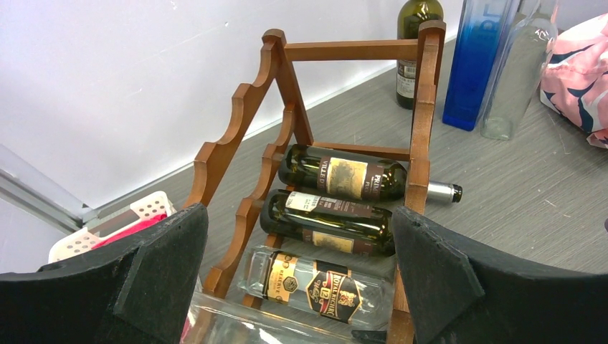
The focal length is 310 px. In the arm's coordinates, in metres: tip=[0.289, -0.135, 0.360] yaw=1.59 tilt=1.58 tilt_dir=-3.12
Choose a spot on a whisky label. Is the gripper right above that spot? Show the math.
Whisky label: pixel (332, 290)
Going straight down, the gripper lands: below the image
Offset right in the image ~ -0.018 m
Offset up in the image ~ 0.056 m
Image right, in the arm's axes = (cos(yaw), sin(yaw)) = (cos(1.59), sin(1.59)) = (-0.019, 1.000)
Image up, in the arm's axes = (-sin(yaw), cos(yaw)) = (-1.000, -0.019)
Move = offset right * image right + offset up * image up = -0.018 * (-0.019, 1.000) + 0.056 * (-1.000, -0.019) = (-0.056, -0.019) m
New position = tip + move = (0.289, -0.135) + (-0.056, -0.019) = (0.233, -0.154) m
Distance to move = sqrt((-0.056)**2 + (-0.019)**2) = 0.059 m
Lined up (within 0.02 m)? 0.059 >= 0.02, so no
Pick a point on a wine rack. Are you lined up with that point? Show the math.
Wine rack: pixel (423, 49)
Going straight down, the gripper lands: below the image
Offset right in the image ~ 0.126 m
Offset up in the image ~ 0.260 m
Image right, in the arm's axes = (cos(yaw), sin(yaw)) = (cos(1.59), sin(1.59)) = (-0.019, 1.000)
Image up, in the arm's axes = (-sin(yaw), cos(yaw)) = (-1.000, -0.019)
Move = offset right * image right + offset up * image up = 0.126 * (-0.019, 1.000) + 0.260 * (-1.000, -0.019) = (-0.262, 0.121) m
New position = tip + move = (0.289, -0.135) + (-0.262, 0.121) = (0.027, -0.014) m
Distance to move = sqrt((-0.262)**2 + 0.121**2) = 0.289 m
Lined up (within 0.02 m)? 0.289 >= 0.02, so no
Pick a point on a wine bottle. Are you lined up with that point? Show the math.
Wine bottle: pixel (340, 225)
Going straight down, the gripper lands: below the image
Offset right in the image ~ 0.000 m
Offset up in the image ~ 0.145 m
Image right, in the arm's axes = (cos(yaw), sin(yaw)) = (cos(1.59), sin(1.59)) = (-0.019, 1.000)
Image up, in the arm's axes = (-sin(yaw), cos(yaw)) = (-1.000, -0.019)
Move = offset right * image right + offset up * image up = 0.000 * (-0.019, 1.000) + 0.145 * (-1.000, -0.019) = (-0.145, -0.003) m
New position = tip + move = (0.289, -0.135) + (-0.145, -0.003) = (0.144, -0.138) m
Distance to move = sqrt((-0.145)**2 + (-0.003)**2) = 0.145 m
Lined up (within 0.02 m)? 0.145 >= 0.02, so no
